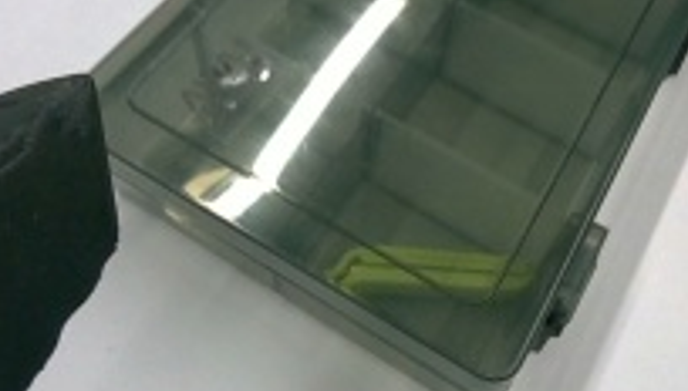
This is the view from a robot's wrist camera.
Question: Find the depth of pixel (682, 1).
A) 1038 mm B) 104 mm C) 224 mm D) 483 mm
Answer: C

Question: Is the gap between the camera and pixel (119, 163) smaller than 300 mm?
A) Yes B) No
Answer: A

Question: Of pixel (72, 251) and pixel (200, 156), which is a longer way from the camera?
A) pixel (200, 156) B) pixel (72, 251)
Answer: A

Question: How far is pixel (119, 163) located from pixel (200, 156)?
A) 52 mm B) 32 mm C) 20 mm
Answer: C

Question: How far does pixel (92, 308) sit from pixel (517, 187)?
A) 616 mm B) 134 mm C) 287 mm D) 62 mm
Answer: B

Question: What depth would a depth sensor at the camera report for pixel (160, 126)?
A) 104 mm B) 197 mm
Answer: B

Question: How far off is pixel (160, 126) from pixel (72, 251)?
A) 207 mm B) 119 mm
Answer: B

